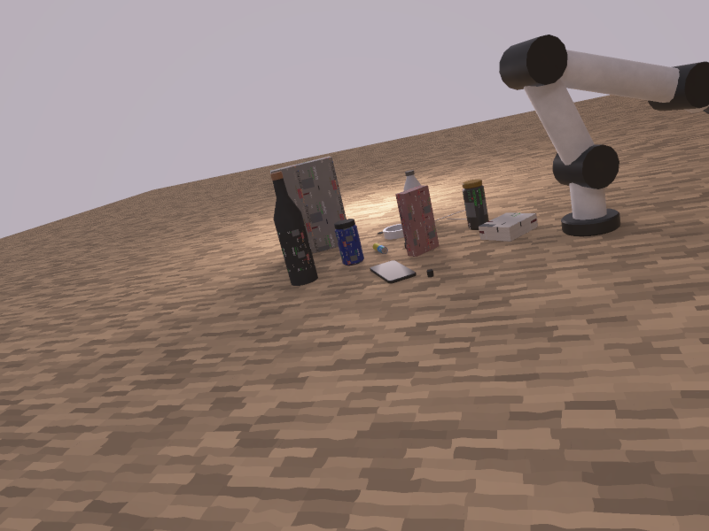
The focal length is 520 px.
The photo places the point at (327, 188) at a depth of 5.4 feet.
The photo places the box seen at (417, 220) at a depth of 4.6 feet.
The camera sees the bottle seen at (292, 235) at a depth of 4.4 feet.
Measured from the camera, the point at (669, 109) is 4.2 feet away.
